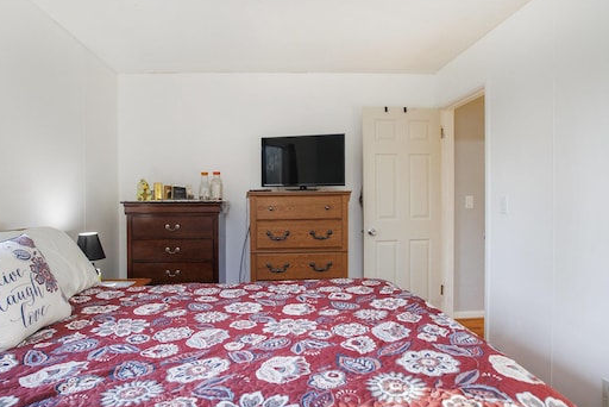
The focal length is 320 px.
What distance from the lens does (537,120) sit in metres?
1.97

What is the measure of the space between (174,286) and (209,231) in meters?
0.77

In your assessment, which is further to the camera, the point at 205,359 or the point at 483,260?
the point at 483,260

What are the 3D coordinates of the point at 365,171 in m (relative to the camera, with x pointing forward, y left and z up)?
(2.95, -0.55, 0.29)

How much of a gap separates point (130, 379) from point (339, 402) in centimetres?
52

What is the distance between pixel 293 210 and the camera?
8.42 ft

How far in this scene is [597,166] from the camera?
1.61m

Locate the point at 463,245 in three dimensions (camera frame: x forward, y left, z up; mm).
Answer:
(3184, -1530, -412)

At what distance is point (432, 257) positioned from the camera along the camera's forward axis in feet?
9.95

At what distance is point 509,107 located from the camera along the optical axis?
2.18 meters

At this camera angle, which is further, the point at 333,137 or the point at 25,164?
the point at 333,137

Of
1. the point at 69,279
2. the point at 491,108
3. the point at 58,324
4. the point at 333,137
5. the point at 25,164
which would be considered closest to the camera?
the point at 58,324

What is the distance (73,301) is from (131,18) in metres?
1.83

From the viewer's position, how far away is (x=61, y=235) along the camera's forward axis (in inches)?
66.6

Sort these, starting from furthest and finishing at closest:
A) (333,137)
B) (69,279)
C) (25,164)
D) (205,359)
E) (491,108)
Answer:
(333,137) > (491,108) > (25,164) > (69,279) > (205,359)

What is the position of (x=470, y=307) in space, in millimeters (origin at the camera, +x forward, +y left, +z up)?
(3188, -1604, -1015)

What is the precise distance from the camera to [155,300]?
4.75 feet

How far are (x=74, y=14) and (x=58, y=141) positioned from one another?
0.84 metres

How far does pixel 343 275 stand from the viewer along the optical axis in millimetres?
2552

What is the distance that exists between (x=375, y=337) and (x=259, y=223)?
161 centimetres

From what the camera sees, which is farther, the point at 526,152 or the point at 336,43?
the point at 336,43

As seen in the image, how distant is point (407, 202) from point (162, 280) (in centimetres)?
223

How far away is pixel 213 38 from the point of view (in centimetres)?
238
